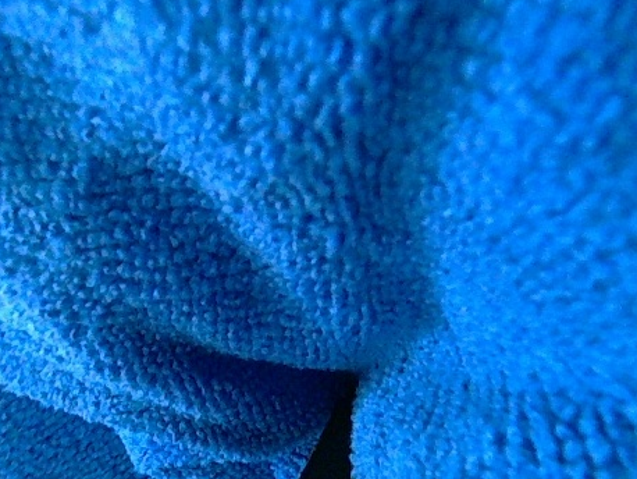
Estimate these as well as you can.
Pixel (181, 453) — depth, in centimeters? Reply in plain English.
Maybe 8.2cm.
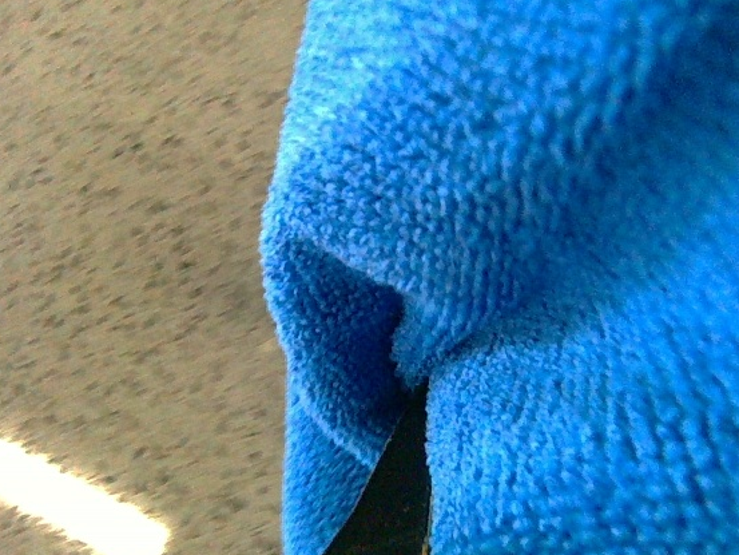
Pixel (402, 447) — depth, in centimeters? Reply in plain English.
Maybe 6.8cm.
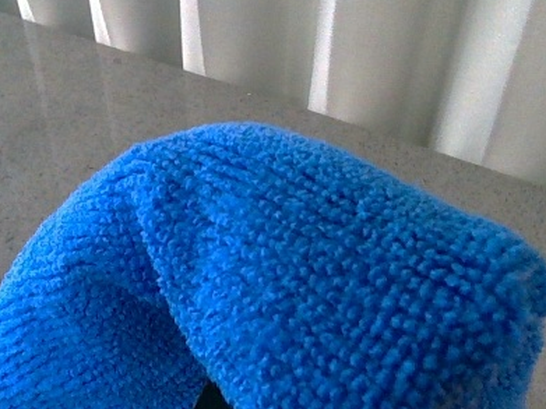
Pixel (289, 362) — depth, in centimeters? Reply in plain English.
Maybe 6.5cm.
